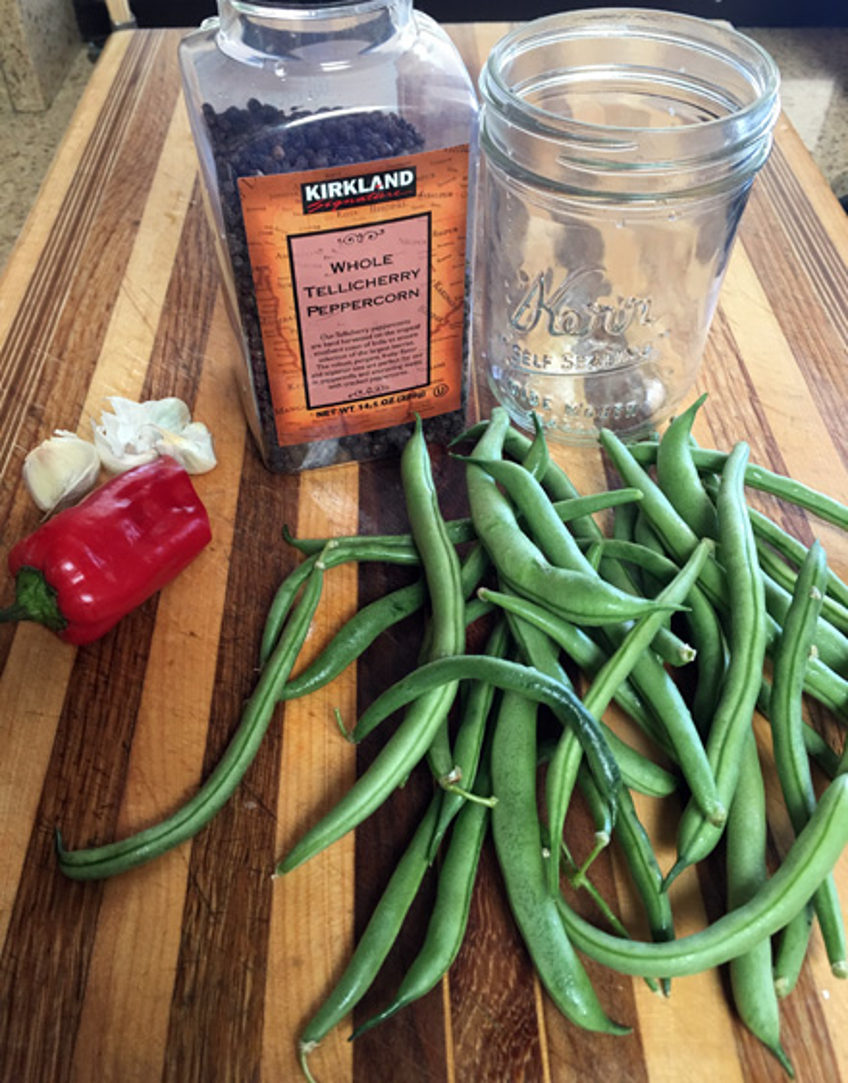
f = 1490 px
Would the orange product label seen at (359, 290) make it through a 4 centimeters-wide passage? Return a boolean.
False
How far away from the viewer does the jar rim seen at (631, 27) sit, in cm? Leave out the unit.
46.1
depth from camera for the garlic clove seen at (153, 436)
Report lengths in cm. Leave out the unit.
45.7
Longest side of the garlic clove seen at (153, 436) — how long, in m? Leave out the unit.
0.036
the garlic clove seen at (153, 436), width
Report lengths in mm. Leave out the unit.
19
